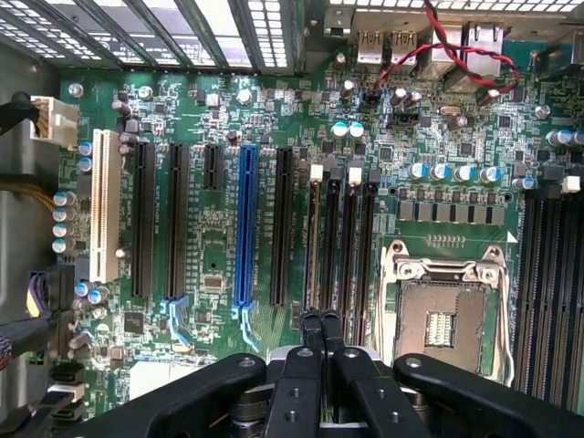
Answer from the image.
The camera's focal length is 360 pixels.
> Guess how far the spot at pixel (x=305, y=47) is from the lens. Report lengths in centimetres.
It's roughly 19.1 centimetres from the lens.
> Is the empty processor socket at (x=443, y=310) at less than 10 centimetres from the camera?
No
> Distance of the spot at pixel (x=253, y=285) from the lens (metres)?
The spot at pixel (x=253, y=285) sits about 0.213 metres away.
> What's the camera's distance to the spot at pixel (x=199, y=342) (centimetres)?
Maybe 21.6 centimetres.
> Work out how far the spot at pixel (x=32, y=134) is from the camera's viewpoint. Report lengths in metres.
Looks like 0.187 metres.
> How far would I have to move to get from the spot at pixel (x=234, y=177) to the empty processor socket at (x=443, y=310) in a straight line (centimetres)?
Roughly 14.4 centimetres.
